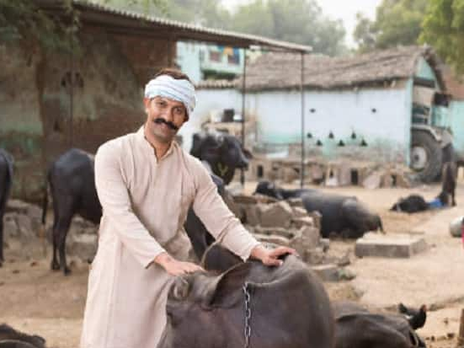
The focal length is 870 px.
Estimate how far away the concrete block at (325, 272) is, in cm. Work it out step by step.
Endpoints: (311, 269), (339, 267)
Real size ≈ 35.7 cm
Size in the image = √((339 − 311)² + (269 − 267)²) = 28 px
Depth = focal length × real size / size in the image = 870 × 35.7 / 28 = 1109.3 cm
